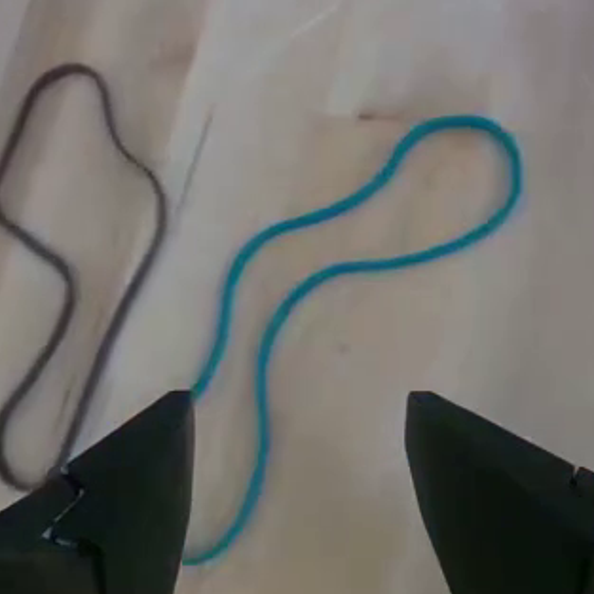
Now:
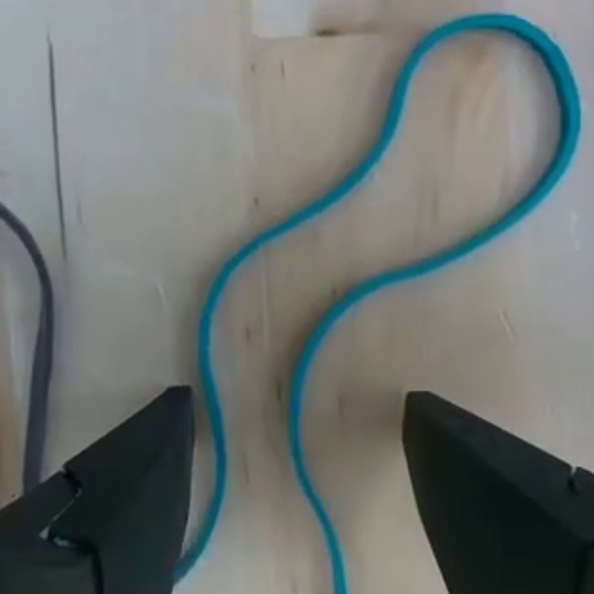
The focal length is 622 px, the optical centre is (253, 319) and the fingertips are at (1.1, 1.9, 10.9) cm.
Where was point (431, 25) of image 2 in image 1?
[429, 118]
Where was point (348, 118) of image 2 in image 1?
[364, 168]
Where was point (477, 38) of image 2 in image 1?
[464, 133]
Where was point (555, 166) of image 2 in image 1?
[497, 217]
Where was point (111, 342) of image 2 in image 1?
[184, 266]
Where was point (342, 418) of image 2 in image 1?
[305, 342]
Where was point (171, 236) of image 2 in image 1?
[240, 213]
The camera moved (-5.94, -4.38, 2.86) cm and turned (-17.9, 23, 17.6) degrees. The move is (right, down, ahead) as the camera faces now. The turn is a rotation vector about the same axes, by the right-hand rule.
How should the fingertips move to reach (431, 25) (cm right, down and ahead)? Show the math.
In image 1: (429, 118)
Lens distortion: small
With the camera's turn undone = (429, 118) rotated by (17.9, -23, -17.6) degrees = (70, -138)
Disparity in x = 70 − 431 = -361 px
Pixels from centre = 70 − 253 = -183 px
Depth = (focal length × move right − pixels from centre × move ahead) ÷ disparity = (622 × (-5.94) − (-183) × 2.86) ÷ (-361) = (-3694.68 − (-523.38)) ÷ (-361) = -3171.3 ÷ (-361) = 8.8 cm
Right of the camera = (x − centre x) × depth ÷ focal length = (431 − 253) × 8.8 ÷ 622 = 2.5 cm
Down from the camera = (y − centre y) × depth ÷ focal length = (25 − 319) × 8.8 ÷ 622 = -4.2 cm
Offset = (right, down, depth) − fingertips = (2.5, -4.2, 8.8) − (1.1, 1.9, 10.9) = (1.4, -6.1, -2.1) cm
Between the fingers? no
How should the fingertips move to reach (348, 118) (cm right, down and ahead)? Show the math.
In image 1: (364, 168)
Lens distortion: small
With the camera's turn undone = (364, 168) rotated by (17.9, -23, -17.6) degrees = (15, -61)
Disparity in x = 15 − 348 = -333 px
Pixels from centre = 15 − 253 = -238 px
Depth = (focal length × move right − pixels from centre × move ahead) ÷ disparity = (622 × (-5.94) − (-238) × 2.86) ÷ (-333) = (-3694.68 − (-680.68)) ÷ (-333) = -3014 ÷ (-333) = 9.1 cm
Right of the camera = (x − centre x) × depth ÷ focal length = (348 − 253) × 9.1 ÷ 622 = 1.4 cm
Down from the camera = (y − centre y) × depth ÷ focal length = (118 − 319) × 9.1 ÷ 622 = -2.9 cm
Offset = (right, down, depth) − fingertips = (1.4, -2.9, 9.1) − (1.1, 1.9, 10.9) = (0.3, -4.8, -1.8) cm
Between the fingers? no
